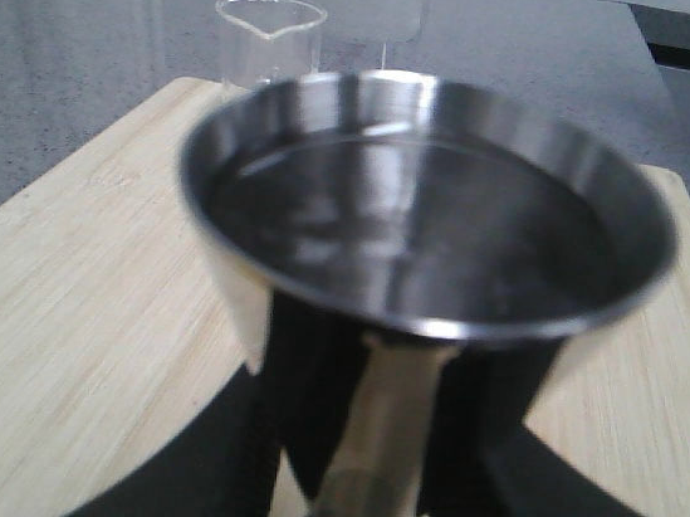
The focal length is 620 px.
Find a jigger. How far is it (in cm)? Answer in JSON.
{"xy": [412, 232], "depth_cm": 11.0}
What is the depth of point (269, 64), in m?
0.27
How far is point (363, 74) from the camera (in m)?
0.11
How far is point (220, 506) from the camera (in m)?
0.06
